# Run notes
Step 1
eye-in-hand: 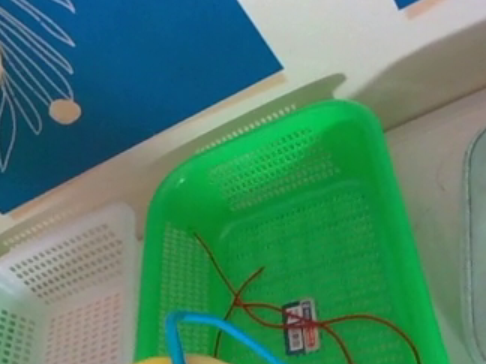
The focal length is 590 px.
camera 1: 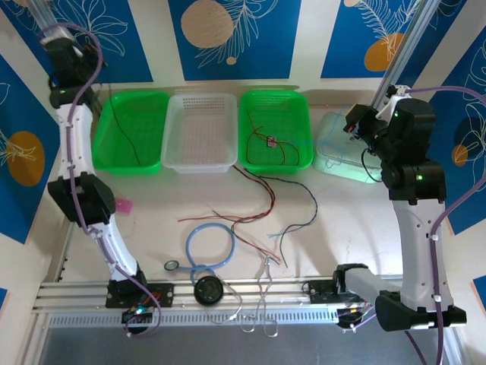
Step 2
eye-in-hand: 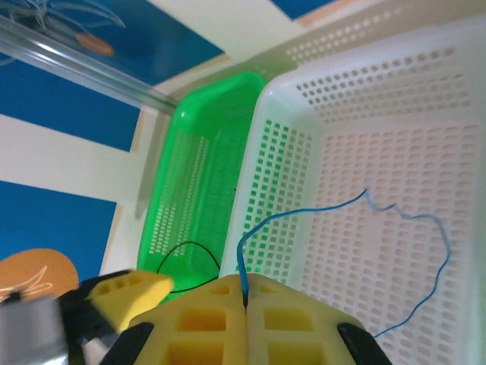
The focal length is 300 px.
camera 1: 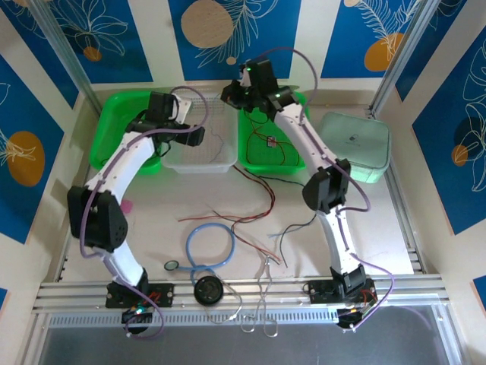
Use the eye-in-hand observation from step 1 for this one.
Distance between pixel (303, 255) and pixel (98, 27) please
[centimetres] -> 31.4
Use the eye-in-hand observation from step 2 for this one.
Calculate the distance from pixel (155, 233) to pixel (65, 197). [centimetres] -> 18.4
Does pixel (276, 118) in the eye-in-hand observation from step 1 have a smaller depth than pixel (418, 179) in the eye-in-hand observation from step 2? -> No.
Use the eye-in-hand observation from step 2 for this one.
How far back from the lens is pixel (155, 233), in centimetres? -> 56.2
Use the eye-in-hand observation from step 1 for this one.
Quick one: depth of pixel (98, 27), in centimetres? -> 56.4
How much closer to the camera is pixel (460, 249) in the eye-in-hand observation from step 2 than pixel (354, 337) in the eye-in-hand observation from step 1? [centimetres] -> 28.1
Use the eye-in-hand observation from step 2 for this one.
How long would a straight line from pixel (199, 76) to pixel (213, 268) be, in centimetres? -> 34.2
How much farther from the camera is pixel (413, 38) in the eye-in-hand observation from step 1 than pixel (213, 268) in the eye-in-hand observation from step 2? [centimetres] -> 8.0
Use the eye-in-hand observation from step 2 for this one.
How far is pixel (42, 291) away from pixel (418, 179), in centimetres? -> 63.2
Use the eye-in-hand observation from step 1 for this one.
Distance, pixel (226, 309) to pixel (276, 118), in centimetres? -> 21.9
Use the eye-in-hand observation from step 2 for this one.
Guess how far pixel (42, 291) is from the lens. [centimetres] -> 54.3
